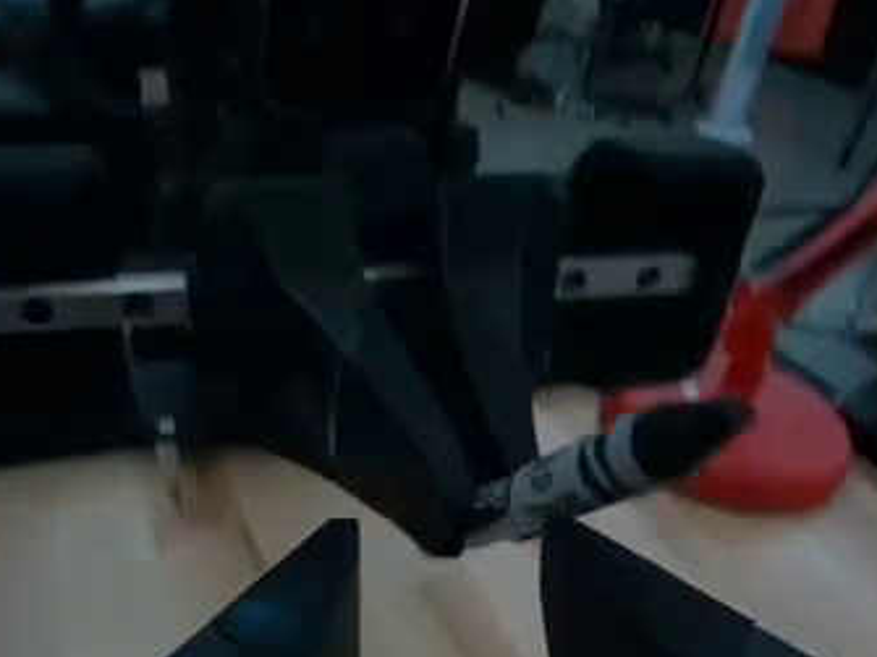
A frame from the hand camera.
Would you say the pale grey crayon at column 606, row 464 is less than 4 cm from the gripper's fingertips? Write 1 for yes and 0 for no.
1
